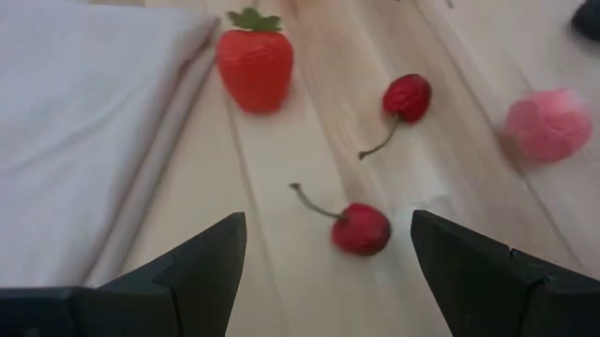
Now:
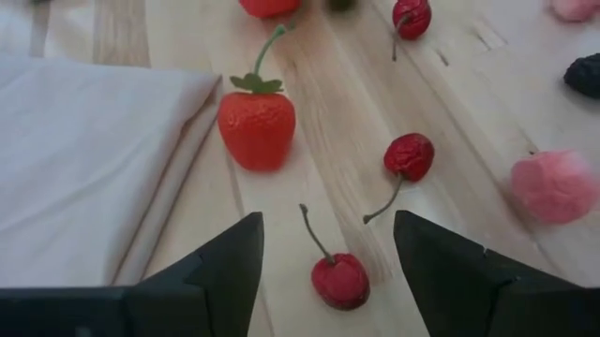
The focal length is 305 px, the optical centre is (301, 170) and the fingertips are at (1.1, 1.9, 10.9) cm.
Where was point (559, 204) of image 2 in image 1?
[551, 141]
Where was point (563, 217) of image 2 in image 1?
[555, 155]
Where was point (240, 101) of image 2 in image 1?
[238, 38]
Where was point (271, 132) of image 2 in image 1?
[269, 70]
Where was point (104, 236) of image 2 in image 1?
[104, 177]
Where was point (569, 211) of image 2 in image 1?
[561, 148]
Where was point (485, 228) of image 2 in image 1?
[478, 169]
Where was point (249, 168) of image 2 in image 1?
[247, 109]
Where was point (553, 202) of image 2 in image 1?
[546, 140]
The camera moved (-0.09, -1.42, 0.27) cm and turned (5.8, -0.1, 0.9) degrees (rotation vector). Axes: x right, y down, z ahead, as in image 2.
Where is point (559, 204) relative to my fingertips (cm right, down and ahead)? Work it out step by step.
Same point in image 1: (551, 141)
Lens distortion: small
Without the rotation = (551, 141) rotated by (-5.8, 0.1, -0.9) degrees = (550, 168)
Parallax in y = 168 - 204 = -36 px
Pixels from centre = 168 - 170 = -2 px
Depth = (focal length * move down - pixels from centre * move ahead) / parallax = (305 * (-1.42) - (-2) * 0.27) / (-36) = (-433.1 - (-0.54)) / (-36) = -432.56 / (-36) = 12.0 cm
Right of the camera ~ 10.3 cm
Down from the camera ~ 1.4 cm
From the fingertips = (right, down, depth) - fingertips = (10.3, 1.4, 12.0) - (1.1, 1.9, 10.9) = (9.2, -0.5, 1.1) cm
Between the fingers? no
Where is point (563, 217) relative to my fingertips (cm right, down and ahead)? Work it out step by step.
Same point in image 1: (555, 155)
Lens distortion: small
Without the rotation = (555, 155) rotated by (-5.8, 0.1, -0.9) degrees = (556, 182)
Parallax in y = 182 - 217 = -35 px
Pixels from centre = 182 - 170 = 12 px
Depth = (focal length * move down - pixels from centre * move ahead) / parallax = (305 * (-1.42) - 12 * 0.27) / (-35) = (-433.1 - 3.24) / (-35) = -436.34 / (-35) = 12.5 cm
Right of the camera ~ 10.9 cm
Down from the camera ~ 2.0 cm
From the fingertips = (right, down, depth) - fingertips = (10.9, 2.0, 12.5) - (1.1, 1.9, 10.9) = (9.8, 0.1, 1.6) cm
Between the fingers? no
